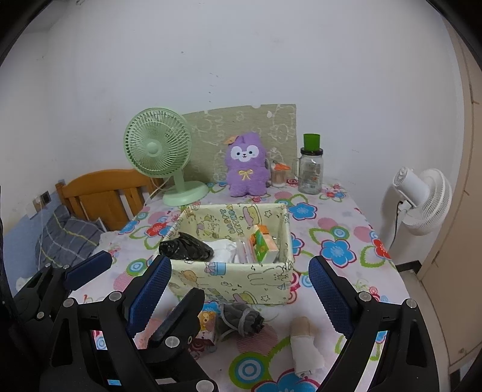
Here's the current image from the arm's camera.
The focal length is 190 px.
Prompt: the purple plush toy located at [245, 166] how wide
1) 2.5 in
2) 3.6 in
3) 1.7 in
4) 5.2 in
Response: 4

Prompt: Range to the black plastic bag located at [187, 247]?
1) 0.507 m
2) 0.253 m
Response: 2

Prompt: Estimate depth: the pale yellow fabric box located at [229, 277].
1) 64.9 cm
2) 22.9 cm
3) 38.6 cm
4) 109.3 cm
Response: 2

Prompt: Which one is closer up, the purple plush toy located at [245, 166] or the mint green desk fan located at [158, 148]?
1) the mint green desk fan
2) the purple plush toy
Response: 1

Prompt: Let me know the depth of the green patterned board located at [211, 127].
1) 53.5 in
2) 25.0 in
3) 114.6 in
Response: 2

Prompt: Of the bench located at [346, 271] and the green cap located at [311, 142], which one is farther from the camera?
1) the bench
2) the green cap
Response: 2

